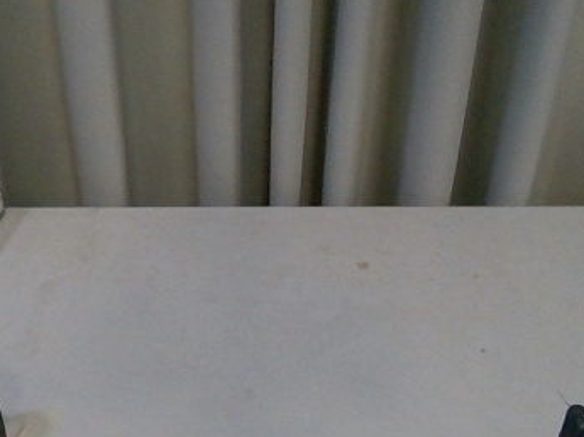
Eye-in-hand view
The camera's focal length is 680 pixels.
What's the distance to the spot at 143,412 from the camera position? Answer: 34.1 centimetres.
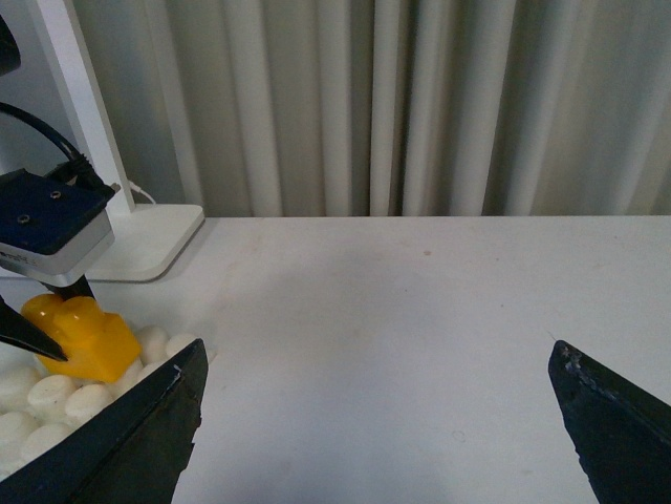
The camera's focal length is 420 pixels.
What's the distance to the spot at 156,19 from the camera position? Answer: 46.5 centimetres.
